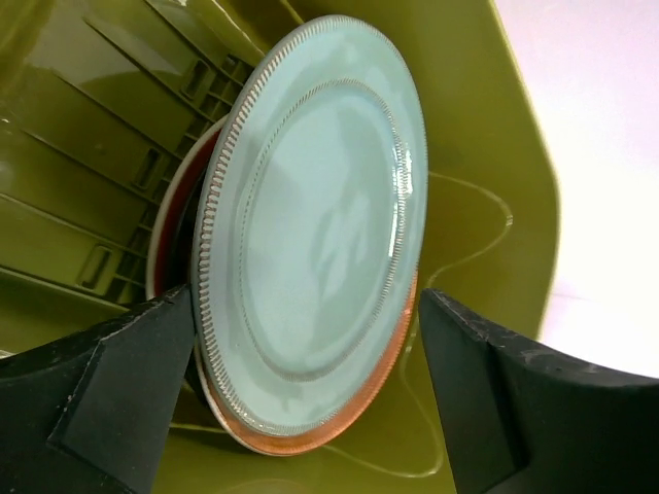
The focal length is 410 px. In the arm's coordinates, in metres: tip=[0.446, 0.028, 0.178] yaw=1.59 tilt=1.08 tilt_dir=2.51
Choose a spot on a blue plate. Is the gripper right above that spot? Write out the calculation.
Blue plate: pixel (320, 206)
Going straight down, the gripper lands at: (244, 283)
Gap right in the image: about 0.054 m
Gap up in the image: about 0.033 m
Image right, in the arm's axes = (cos(yaw), sin(yaw)) = (cos(1.59), sin(1.59)) = (-0.019, 1.000)
Image up, in the arm's axes = (-sin(yaw), cos(yaw)) = (-1.000, -0.019)
Move = gap right * image right + gap up * image up = 0.054 * (-0.019, 1.000) + 0.033 * (-1.000, -0.019) = (-0.034, 0.053) m
Goal = tip + move = (0.446, 0.028) + (-0.034, 0.053) = (0.412, 0.081) m
Length of the move = sqrt((-0.034)^2 + 0.053^2) = 0.063 m
Lined up (within 0.02 m)? 0.063 >= 0.02, so no
